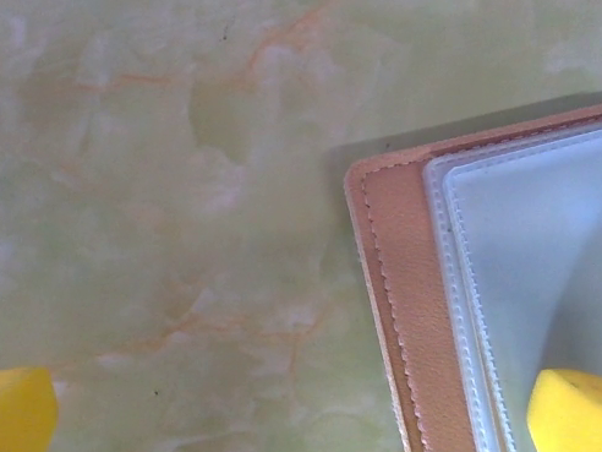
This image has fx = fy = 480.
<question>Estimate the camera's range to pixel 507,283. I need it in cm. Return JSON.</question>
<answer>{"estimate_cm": 9.5}</answer>
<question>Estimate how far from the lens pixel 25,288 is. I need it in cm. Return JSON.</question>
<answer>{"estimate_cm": 10.6}</answer>
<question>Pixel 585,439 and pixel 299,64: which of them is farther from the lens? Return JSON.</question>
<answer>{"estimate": "pixel 299,64"}</answer>
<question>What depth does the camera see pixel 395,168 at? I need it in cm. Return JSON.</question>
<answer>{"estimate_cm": 10.5}</answer>
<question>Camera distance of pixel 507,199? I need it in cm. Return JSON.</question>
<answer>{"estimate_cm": 9.5}</answer>
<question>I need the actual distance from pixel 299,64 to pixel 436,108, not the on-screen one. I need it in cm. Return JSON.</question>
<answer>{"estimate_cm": 3.2}</answer>
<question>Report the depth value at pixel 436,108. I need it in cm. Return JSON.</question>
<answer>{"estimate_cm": 10.6}</answer>
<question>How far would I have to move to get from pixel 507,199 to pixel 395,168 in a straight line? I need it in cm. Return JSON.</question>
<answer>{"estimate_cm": 2.3}</answer>
